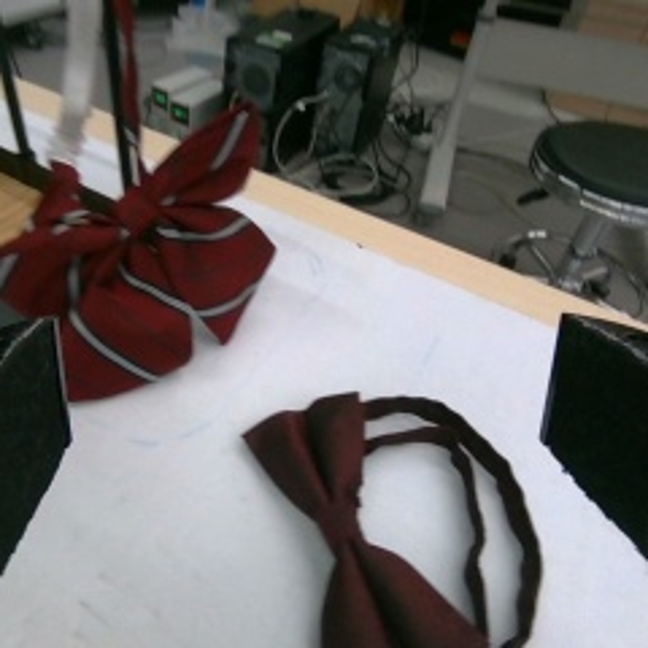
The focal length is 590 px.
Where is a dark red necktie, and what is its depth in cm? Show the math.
Pixel: (144, 268)
Endpoints: (8, 301), (256, 226)
Span in the image = sqrt((256 - 8)^2 + (301 - 226)^2) = 259 px
Physical span: about 12.2 cm
Depth = focal length * physical span / span in the image = 590 * 12.2 / 259 = 27.8 cm
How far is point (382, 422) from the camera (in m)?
0.278
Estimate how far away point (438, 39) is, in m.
2.506
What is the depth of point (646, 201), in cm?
91.5
